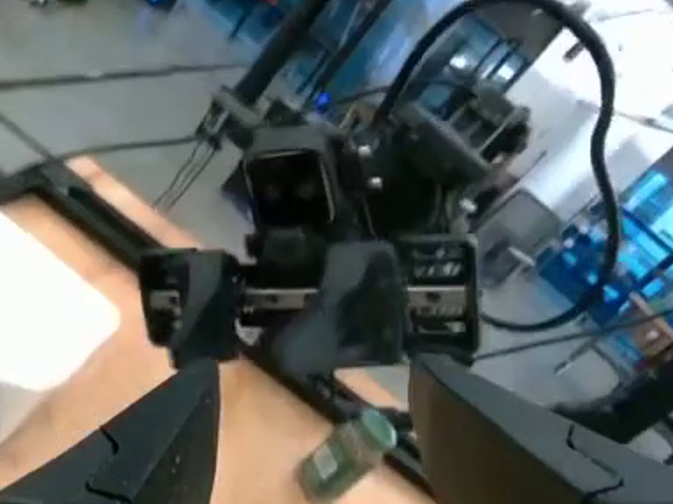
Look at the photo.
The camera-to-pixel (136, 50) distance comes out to 14.8 ft.
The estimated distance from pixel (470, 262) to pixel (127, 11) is 18.3 ft.
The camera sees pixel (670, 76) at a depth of 15.3 ft.
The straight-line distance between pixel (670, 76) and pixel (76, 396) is 17.0 ft.
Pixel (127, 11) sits 16.5 ft from the camera.
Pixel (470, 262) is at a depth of 0.9 ft.
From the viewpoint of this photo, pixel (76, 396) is 1.5 ft away.
